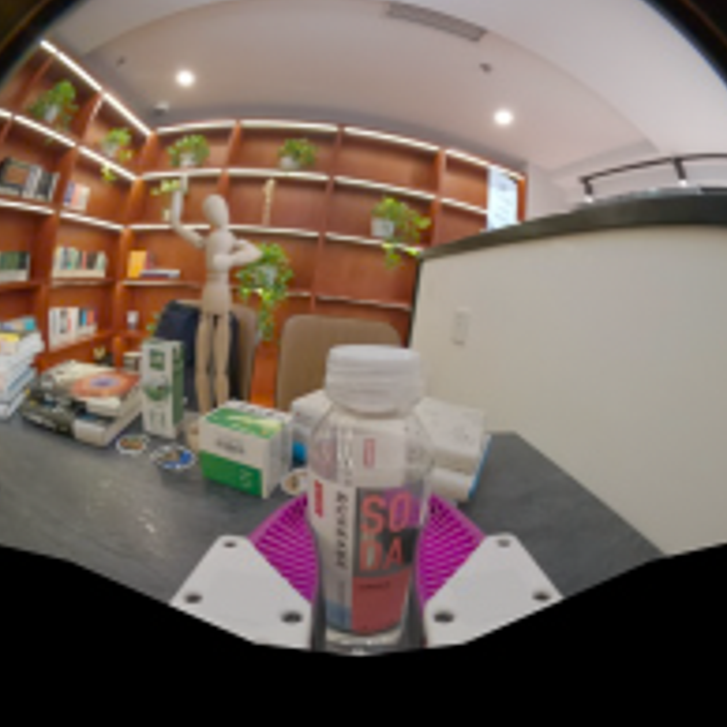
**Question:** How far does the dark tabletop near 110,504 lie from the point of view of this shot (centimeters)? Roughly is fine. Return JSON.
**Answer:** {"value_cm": 22}

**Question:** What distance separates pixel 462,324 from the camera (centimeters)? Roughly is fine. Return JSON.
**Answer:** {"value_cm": 86}

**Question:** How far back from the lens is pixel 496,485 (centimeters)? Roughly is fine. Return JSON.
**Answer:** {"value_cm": 39}

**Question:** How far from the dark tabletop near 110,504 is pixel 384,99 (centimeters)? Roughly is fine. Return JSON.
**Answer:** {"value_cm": 242}

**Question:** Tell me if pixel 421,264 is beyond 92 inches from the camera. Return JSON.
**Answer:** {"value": false}

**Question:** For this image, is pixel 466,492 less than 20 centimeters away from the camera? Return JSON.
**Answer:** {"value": false}

